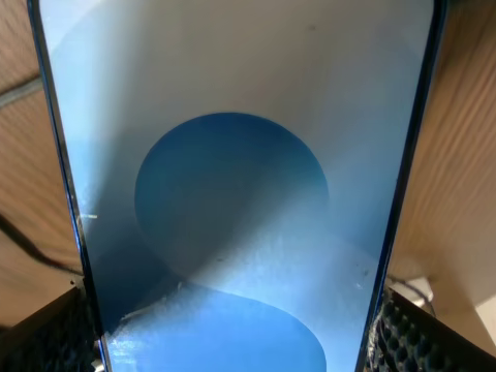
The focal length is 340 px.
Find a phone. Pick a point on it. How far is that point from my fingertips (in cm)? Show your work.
Where the fingertips would meet: pixel (231, 305), depth ≈ 9.5 cm
Phone: pixel (238, 106), depth ≈ 6.5 cm
Forward = object depth − fingertip depth = 6.5 − 9.5 = -3.0 cm
Right of the fingertips ≈ 0.2 cm
Down from the fingertips ≈ -4.9 cm
Total distance = √(forward² + right² + down²) = √((-3.0)² + 0.2² + (-4.9)²) = 5.7 cm
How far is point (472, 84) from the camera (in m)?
0.161
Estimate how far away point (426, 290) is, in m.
0.465
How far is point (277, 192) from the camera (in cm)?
7.1
